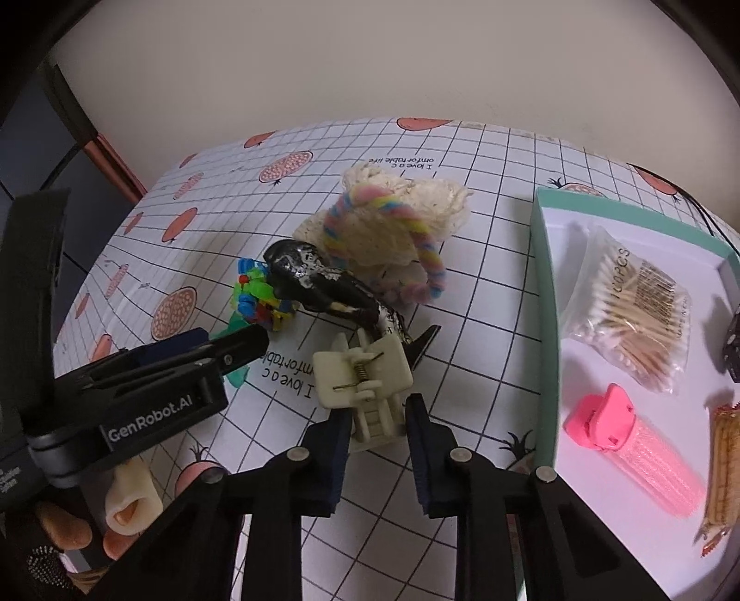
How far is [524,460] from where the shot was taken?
4.47 inches

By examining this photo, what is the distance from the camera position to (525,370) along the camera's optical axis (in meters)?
0.133

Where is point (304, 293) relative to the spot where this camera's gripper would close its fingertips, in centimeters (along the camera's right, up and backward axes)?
(-3.4, 5.2, -0.1)

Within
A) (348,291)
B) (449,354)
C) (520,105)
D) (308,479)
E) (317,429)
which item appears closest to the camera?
(308,479)

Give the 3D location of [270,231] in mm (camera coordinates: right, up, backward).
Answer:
(-95, 86, -236)

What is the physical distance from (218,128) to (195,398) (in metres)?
0.664

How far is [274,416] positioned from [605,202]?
258mm

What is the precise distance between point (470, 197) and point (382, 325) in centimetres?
14.4

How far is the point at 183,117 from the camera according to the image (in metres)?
0.451

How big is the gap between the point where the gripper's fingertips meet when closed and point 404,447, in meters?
0.027

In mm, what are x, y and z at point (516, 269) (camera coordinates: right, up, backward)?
(89, 36, -160)

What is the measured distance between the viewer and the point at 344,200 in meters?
0.130

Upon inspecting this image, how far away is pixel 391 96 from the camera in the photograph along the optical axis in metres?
0.304

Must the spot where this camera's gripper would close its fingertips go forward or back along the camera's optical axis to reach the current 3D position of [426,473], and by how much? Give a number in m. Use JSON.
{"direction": "back", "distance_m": 0.055}

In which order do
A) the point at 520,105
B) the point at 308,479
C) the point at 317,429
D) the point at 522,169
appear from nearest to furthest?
the point at 308,479 → the point at 317,429 → the point at 522,169 → the point at 520,105

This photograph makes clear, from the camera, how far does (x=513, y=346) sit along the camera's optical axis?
0.462 ft

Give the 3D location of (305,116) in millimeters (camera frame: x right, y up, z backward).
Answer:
(-117, 355, -376)

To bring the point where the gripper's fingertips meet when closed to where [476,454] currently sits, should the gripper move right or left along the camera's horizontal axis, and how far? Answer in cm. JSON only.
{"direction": "right", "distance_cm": 3.0}

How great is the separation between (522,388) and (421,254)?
85 millimetres

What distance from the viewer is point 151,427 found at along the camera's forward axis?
0.064m

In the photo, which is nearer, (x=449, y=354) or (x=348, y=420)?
(x=348, y=420)

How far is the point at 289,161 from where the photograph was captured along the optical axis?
299 mm

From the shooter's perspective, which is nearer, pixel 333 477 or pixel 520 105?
pixel 333 477

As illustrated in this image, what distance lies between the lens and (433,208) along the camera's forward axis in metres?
0.139

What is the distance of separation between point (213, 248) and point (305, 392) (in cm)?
19.8

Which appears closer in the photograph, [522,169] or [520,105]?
[522,169]

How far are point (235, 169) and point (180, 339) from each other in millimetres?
313
